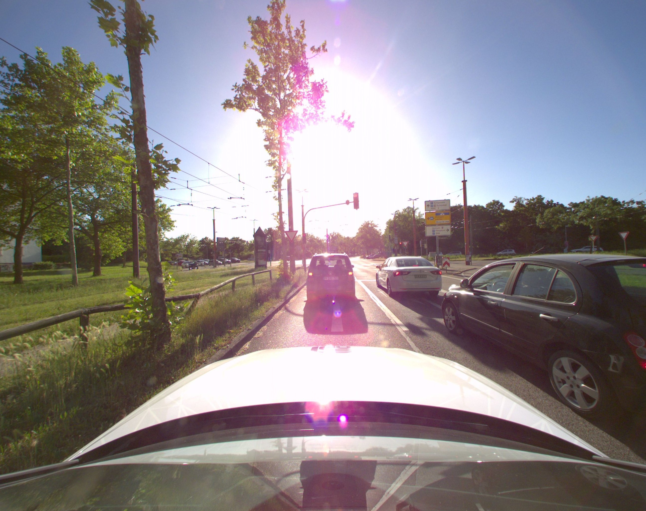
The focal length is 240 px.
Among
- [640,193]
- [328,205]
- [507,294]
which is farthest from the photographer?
[640,193]

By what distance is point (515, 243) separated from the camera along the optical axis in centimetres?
6032

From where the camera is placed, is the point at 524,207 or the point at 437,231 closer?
the point at 437,231

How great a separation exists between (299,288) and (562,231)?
73389 mm

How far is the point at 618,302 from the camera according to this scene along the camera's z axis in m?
2.18

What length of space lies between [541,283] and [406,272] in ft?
16.7

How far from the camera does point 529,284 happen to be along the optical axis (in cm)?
333

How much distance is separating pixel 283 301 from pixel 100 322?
4.33m

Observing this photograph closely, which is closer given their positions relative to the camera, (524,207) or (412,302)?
(412,302)

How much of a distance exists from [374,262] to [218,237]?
3496 cm

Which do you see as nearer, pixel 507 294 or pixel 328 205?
pixel 507 294

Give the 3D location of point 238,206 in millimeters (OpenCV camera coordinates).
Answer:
(-8233, -4352, 22345)

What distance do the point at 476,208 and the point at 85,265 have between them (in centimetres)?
8025

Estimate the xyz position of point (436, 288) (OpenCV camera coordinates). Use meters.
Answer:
(3.60, 1.13, 7.97)

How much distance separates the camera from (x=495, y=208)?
2730 inches

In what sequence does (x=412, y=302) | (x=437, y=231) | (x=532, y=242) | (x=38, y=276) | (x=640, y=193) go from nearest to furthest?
(x=412, y=302)
(x=437, y=231)
(x=38, y=276)
(x=640, y=193)
(x=532, y=242)

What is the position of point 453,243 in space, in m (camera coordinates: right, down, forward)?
(33.87, -2.77, 64.82)

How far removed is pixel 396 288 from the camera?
842 centimetres

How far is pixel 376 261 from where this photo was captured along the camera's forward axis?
4744 centimetres

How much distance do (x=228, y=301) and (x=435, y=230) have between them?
20.6 m

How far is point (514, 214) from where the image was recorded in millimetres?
62553

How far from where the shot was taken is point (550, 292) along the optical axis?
3098mm

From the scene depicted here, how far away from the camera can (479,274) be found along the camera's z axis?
13.6 ft
